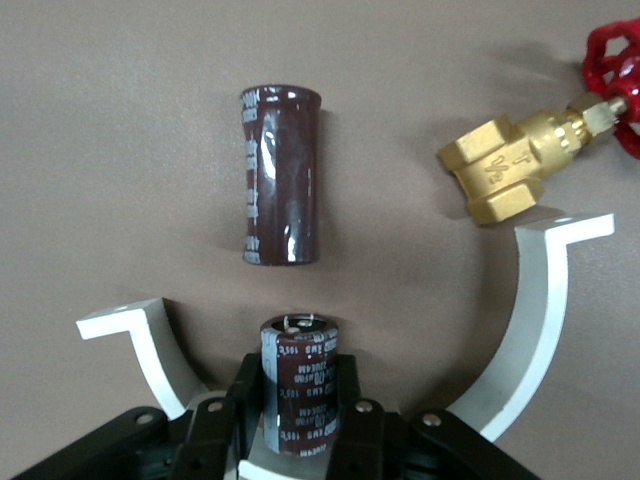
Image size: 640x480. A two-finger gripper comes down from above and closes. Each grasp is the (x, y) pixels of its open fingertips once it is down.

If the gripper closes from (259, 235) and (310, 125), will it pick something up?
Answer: No

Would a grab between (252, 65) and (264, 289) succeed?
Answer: Yes

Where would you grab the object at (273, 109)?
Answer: [[224, 180], [344, 181]]

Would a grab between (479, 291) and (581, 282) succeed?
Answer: Yes

